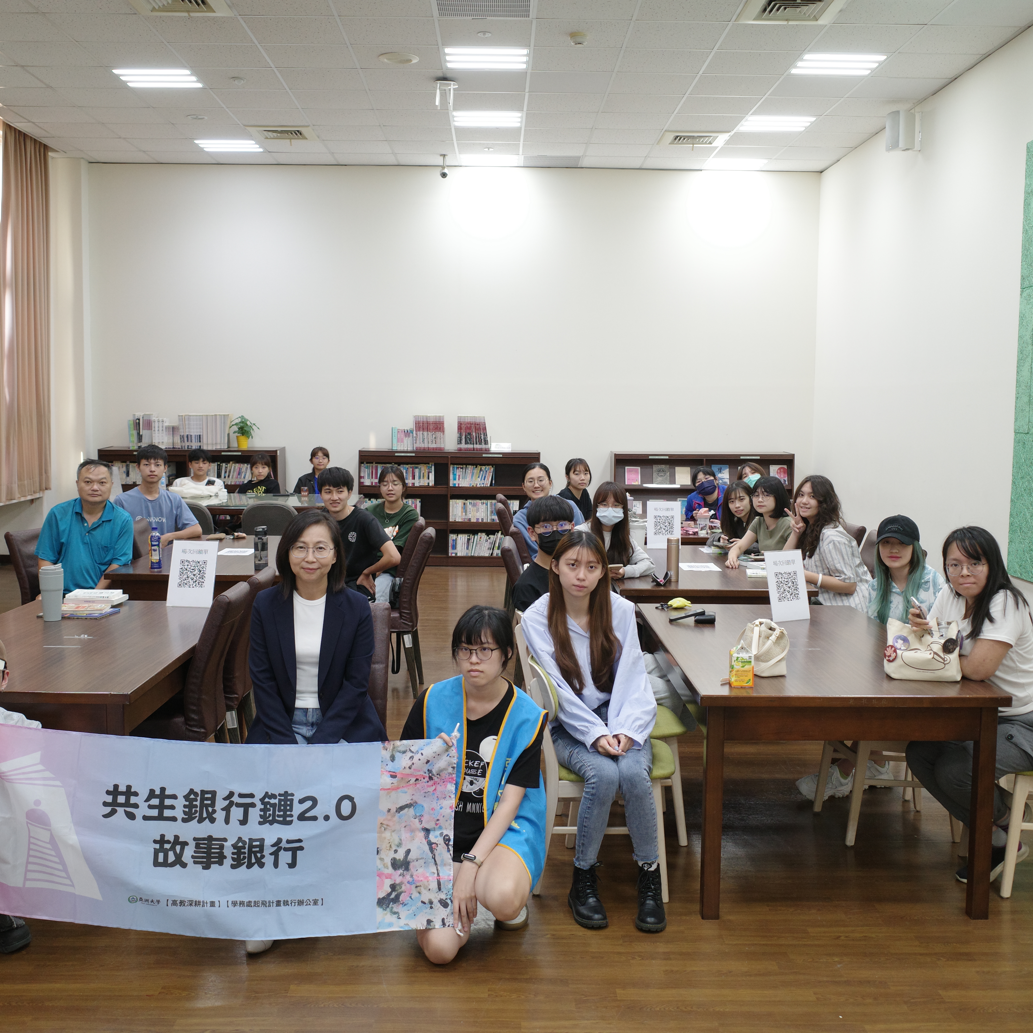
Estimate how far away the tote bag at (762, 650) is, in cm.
424.1
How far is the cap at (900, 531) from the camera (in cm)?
471.9
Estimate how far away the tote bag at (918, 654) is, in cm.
411.0
